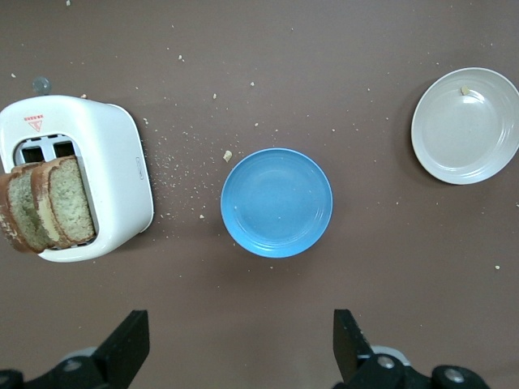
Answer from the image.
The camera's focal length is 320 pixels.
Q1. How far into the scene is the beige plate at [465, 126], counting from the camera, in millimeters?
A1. 550 mm

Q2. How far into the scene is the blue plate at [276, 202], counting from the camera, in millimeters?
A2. 575 mm

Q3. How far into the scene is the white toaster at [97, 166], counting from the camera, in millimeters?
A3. 407 mm

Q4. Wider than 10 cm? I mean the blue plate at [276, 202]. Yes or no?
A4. yes

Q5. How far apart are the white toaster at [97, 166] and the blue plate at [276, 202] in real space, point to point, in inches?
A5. 11.7 in

